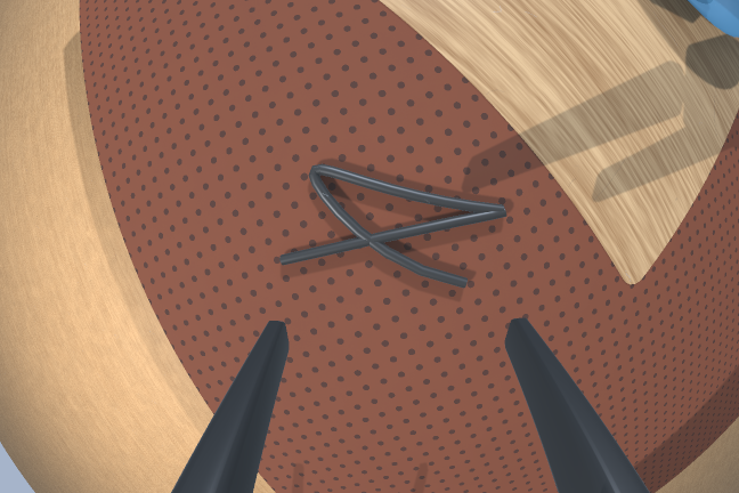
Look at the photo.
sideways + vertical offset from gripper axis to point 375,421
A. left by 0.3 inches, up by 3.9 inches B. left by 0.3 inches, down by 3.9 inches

B

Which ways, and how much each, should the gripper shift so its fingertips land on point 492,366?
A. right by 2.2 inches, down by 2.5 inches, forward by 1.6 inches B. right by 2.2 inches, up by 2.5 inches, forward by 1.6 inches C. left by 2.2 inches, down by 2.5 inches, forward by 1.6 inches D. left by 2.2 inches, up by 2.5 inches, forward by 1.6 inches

A

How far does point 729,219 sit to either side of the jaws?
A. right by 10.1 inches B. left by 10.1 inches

A

